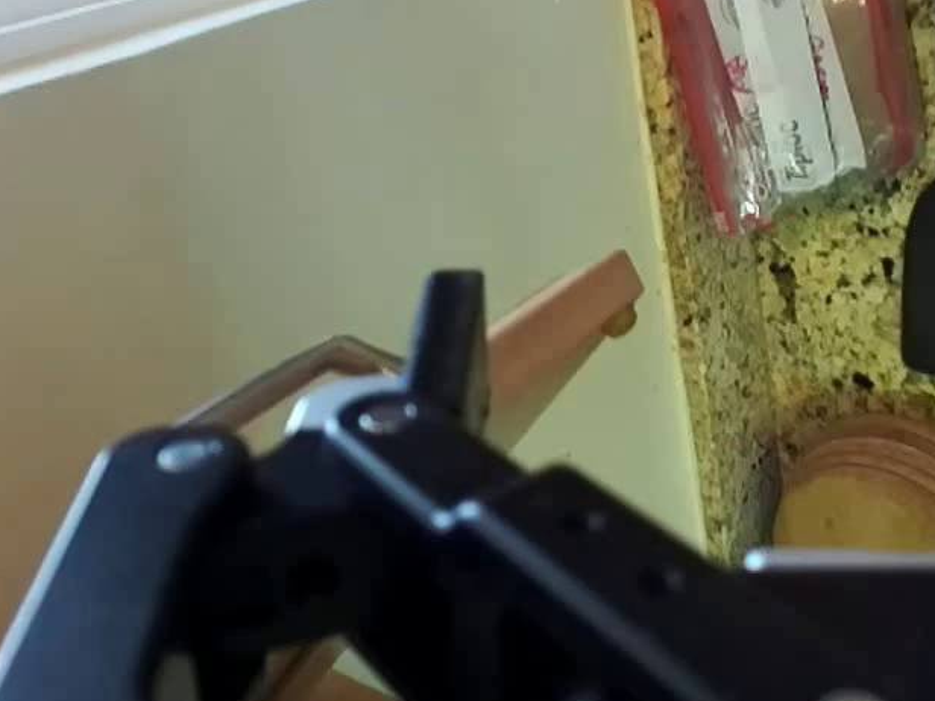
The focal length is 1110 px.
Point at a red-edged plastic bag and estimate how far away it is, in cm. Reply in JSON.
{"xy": [782, 18], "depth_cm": 73.4}
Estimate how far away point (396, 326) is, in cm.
61.1
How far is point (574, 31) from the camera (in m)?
0.724
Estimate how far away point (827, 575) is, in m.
0.097
